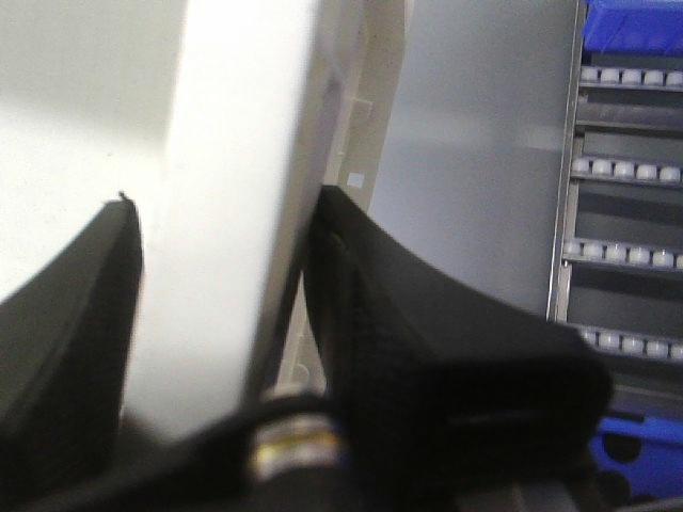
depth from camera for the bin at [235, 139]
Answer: It's about 8.0 cm away.
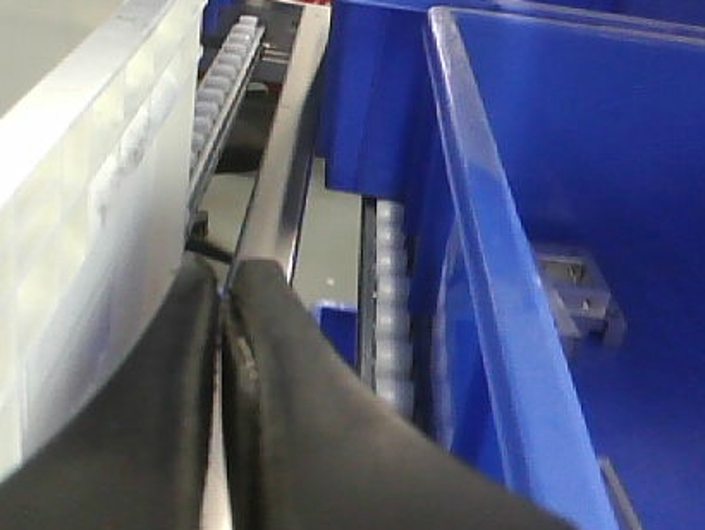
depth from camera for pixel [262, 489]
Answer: It's about 7.0 cm away.
